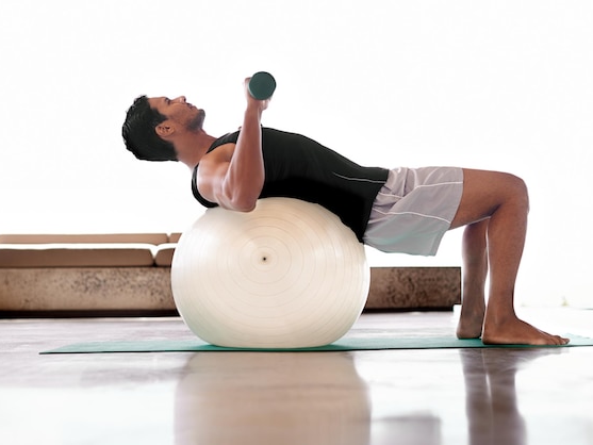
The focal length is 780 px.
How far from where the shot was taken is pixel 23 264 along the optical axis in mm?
4475

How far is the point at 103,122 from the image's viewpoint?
585 cm

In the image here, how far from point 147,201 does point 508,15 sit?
3.25 metres

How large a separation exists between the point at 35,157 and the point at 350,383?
4.78 meters

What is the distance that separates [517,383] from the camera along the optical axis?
150 cm

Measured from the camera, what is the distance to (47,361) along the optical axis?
203cm

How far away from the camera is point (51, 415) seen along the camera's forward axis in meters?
1.23

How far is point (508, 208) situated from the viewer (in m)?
2.29

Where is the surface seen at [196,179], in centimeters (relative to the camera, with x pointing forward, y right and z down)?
(229, -29, -13)

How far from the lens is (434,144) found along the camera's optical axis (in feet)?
19.8

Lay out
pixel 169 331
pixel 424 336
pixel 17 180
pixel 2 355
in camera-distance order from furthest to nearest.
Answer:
1. pixel 17 180
2. pixel 169 331
3. pixel 424 336
4. pixel 2 355

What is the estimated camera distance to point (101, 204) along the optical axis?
18.9 ft

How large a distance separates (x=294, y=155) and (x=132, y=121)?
22.2 inches

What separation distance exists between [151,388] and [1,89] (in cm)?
493

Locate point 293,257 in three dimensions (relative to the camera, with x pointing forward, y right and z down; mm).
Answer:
(2135, -9, 95)

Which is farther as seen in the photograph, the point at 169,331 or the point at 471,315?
the point at 169,331

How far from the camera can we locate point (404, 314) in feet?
14.0

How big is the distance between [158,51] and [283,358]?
4396 millimetres

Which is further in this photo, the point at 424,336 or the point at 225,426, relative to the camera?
the point at 424,336

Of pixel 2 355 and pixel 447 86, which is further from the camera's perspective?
pixel 447 86

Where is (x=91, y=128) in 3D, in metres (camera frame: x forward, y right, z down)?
(5.83, -1.53, -0.70)

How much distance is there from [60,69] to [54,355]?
4164 mm

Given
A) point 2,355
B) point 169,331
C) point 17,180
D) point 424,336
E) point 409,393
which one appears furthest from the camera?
point 17,180
